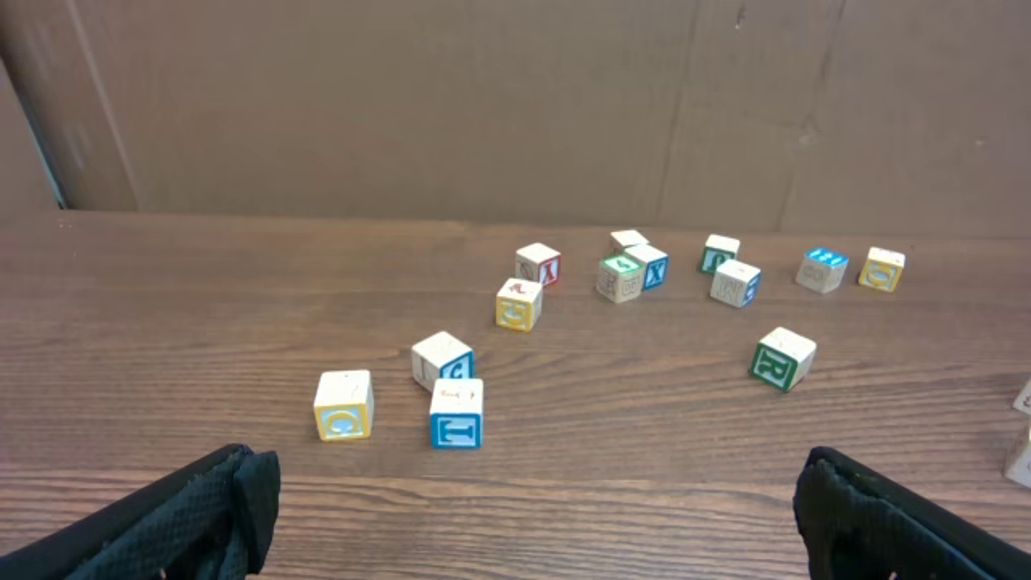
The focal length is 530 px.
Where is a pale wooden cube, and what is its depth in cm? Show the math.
Pixel: (442, 355)
Edges: (412, 368), (470, 350)
Apparent span = √((470 − 412)² + (368 − 350)²) = 61 px
True span ≈ 4.3 cm
Distance = focal length × true span ÷ apparent span = 530 × 4.3 ÷ 61 = 37.4 cm
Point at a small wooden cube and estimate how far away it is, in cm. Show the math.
Pixel: (456, 408)
Edges: (456, 381), (456, 448)
Apparent span = 448 − 381 = 67 px
True span ≈ 4.0 cm
Distance = focal length × true span ÷ apparent span = 530 × 4.0 ÷ 67 = 31.6 cm
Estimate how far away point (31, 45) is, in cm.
58.1
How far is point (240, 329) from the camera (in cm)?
41.7
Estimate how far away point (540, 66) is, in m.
0.544
